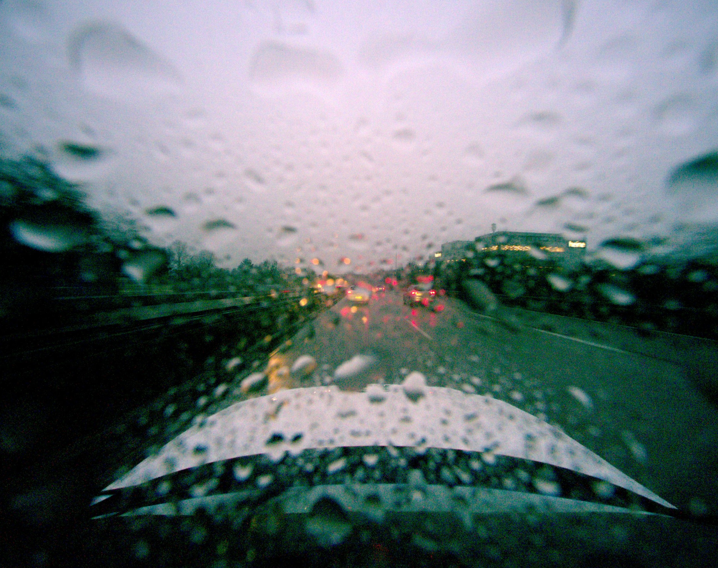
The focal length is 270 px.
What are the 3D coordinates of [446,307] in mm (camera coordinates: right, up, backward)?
(5387, -1623, -17499)

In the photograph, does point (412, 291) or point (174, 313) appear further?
point (412, 291)

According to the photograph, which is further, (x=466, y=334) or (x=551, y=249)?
(x=551, y=249)

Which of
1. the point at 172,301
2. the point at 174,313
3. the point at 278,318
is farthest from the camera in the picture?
the point at 278,318

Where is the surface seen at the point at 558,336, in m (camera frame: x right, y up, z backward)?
(5.42, -1.49, -7.48)

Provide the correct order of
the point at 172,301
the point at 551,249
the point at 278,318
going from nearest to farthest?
the point at 172,301
the point at 278,318
the point at 551,249

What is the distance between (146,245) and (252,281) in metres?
23.0

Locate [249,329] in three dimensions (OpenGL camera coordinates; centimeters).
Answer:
(-373, -150, -878)

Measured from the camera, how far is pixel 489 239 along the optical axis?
28.1 m

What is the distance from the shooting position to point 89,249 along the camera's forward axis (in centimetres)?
2439

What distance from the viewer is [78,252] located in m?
24.0

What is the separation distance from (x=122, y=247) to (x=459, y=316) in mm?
31792

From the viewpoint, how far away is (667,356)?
212 inches

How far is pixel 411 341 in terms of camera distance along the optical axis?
715 centimetres

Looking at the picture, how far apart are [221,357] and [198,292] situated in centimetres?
166

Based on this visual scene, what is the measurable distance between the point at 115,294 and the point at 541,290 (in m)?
24.1

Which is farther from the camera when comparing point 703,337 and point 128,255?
point 128,255

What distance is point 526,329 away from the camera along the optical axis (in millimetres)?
8838

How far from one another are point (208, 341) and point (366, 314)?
13.8 m

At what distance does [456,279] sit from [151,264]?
34.9m

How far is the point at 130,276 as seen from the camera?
874 inches

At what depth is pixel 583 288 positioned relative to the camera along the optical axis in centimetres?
1576

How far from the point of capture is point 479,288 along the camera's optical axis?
94.1 feet
